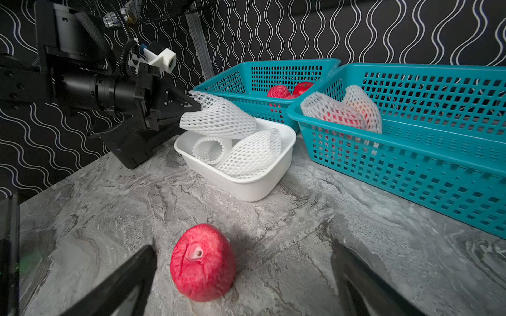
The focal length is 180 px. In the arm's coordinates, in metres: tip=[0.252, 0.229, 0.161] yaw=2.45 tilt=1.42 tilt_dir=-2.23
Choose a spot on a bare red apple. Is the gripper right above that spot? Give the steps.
Bare red apple: pixel (203, 262)
Where the gripper would land: below the image
Gap right in the image ≈ -0.064 m
Gap up in the image ≈ 0.042 m
Image right, in the arm's axes = (cos(yaw), sin(yaw)) = (cos(2.45), sin(2.45)) = (-0.770, 0.638)
Image up, in the arm's axes = (-sin(yaw), cos(yaw)) = (-0.638, -0.770)
Move = gap right · image right + gap up · image up = -0.064 · (-0.770, 0.638) + 0.042 · (-0.638, -0.770) = (0.022, -0.073) m
Target = tip + move = (0.252, 0.229) + (0.022, -0.073) = (0.274, 0.156) m
Length of the move = √(0.022² + (-0.073)²) = 0.076 m
Lined up (within 0.02 m)? 0.076 ≥ 0.02, so no
